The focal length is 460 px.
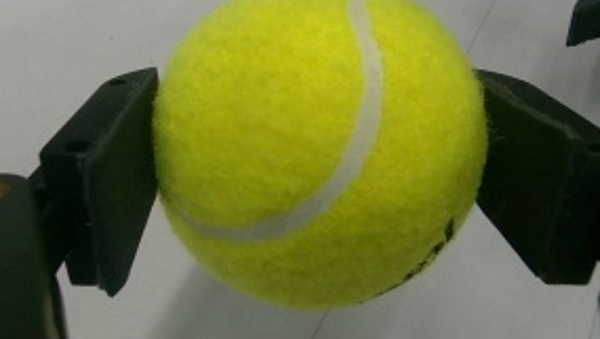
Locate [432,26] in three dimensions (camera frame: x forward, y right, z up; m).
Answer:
(0.089, 0.026, 0.028)

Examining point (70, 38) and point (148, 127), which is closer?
point (148, 127)

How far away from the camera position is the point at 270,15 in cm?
8.2

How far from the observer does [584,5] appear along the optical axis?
0.18m

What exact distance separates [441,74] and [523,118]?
0.063ft

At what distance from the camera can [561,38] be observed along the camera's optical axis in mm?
249

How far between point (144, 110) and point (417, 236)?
0.06 m

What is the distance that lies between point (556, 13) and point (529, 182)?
8.55 inches

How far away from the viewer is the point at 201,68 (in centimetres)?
8.5

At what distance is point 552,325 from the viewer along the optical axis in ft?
0.61

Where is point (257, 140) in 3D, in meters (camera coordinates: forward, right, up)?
(0.079, -0.007, 0.005)

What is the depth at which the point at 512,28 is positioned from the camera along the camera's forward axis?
245 mm

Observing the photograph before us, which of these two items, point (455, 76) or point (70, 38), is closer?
point (455, 76)

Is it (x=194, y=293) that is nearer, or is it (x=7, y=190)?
(x=7, y=190)

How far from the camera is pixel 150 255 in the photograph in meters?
0.16

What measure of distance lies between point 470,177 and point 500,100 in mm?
20

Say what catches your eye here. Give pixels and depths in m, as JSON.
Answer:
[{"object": "ball", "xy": [318, 137], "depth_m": 0.077}]

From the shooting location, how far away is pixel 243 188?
81 mm
